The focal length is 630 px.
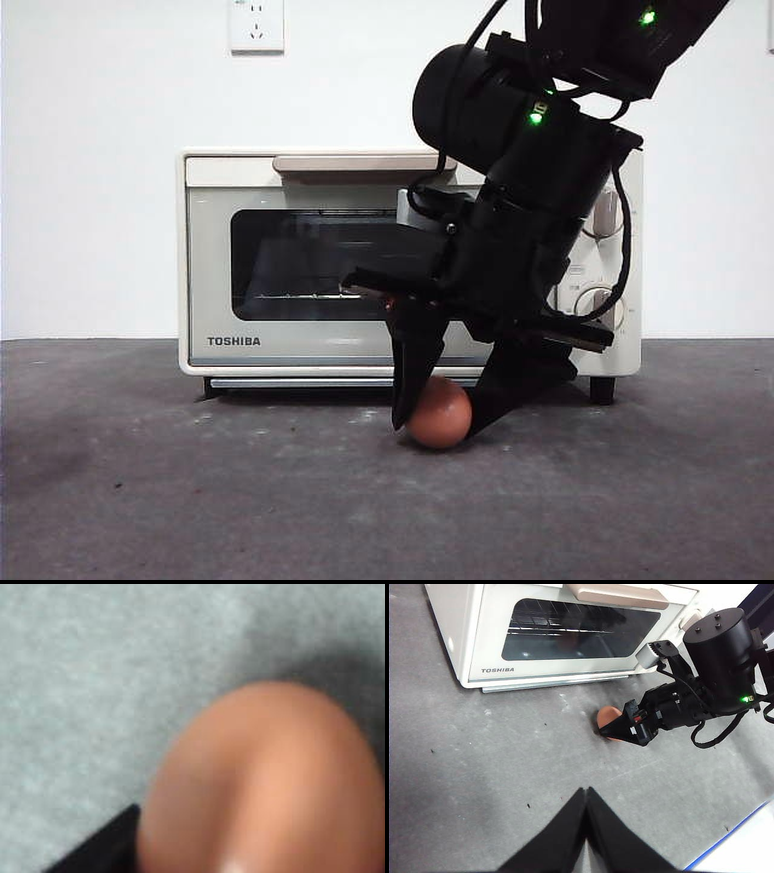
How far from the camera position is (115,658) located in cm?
14.4

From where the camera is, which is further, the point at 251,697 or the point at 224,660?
the point at 224,660

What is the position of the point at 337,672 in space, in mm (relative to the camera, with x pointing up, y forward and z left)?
(11, 128, -30)

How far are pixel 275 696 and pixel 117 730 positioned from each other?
5.1 centimetres

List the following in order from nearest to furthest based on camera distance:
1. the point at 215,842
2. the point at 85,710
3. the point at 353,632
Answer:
the point at 215,842 → the point at 353,632 → the point at 85,710

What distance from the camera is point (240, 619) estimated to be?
0.441 feet

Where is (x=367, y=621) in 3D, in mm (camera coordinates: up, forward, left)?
(22, 126, -36)

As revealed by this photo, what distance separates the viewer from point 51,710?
15.0 centimetres

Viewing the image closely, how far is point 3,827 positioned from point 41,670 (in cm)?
3.7

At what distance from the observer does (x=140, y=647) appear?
142 mm

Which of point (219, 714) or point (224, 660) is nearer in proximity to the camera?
point (219, 714)

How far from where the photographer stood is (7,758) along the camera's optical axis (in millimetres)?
153

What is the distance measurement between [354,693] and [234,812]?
0.048m

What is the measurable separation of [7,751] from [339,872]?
0.091m

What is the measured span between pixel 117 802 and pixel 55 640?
0.039 m

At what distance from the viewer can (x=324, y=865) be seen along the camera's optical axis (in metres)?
0.089

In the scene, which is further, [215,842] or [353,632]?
[353,632]

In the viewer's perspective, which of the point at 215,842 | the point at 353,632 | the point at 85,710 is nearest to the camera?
the point at 215,842

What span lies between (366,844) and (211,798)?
0.023 metres

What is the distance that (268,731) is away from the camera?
0.098 metres

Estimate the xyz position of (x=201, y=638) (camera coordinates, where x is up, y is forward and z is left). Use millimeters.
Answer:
(20, 137, -2)

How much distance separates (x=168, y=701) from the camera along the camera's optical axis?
0.459 feet

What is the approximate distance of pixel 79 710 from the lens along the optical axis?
0.483 feet
